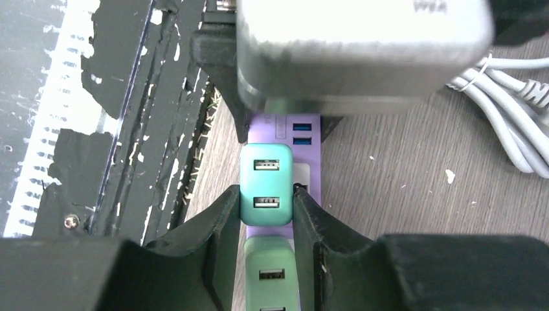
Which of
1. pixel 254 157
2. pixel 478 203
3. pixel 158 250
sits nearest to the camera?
pixel 158 250

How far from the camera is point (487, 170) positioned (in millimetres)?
216

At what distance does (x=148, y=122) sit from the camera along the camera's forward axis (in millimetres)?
221

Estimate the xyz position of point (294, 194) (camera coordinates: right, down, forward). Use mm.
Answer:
(11, 17, 135)

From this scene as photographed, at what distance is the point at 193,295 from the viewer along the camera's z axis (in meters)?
0.062

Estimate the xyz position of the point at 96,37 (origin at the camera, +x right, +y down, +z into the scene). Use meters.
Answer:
(-0.139, -0.097, 0.221)

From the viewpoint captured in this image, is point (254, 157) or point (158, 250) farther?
point (254, 157)

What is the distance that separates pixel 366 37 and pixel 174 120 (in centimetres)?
20.5

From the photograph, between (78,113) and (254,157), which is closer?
(254,157)

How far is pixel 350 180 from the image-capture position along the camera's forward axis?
218 mm

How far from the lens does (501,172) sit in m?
0.216

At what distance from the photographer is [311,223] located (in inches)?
3.64

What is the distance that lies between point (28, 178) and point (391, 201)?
0.287 m

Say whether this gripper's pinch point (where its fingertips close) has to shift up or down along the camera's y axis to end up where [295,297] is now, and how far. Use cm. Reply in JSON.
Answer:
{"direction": "down", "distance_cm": 5.0}

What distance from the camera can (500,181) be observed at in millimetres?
216

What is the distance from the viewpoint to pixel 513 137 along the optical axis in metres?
0.187

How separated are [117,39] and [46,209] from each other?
0.146m

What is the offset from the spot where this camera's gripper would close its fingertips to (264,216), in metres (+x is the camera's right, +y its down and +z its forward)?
(0.000, 0.009, -0.018)

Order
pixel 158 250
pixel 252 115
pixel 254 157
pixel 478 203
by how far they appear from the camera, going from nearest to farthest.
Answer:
1. pixel 158 250
2. pixel 254 157
3. pixel 252 115
4. pixel 478 203

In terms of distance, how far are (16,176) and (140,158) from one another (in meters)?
0.100

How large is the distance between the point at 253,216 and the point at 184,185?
0.109 meters

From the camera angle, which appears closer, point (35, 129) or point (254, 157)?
point (254, 157)

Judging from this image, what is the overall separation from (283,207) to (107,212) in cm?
16.2

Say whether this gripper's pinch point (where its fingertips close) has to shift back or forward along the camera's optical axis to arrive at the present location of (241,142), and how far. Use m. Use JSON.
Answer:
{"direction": "forward", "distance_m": 0.060}

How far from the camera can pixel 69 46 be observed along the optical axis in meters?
0.221

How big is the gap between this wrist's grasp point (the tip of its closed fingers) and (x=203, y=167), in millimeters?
89

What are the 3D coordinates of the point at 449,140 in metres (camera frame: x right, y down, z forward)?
(0.140, -0.014, 0.217)
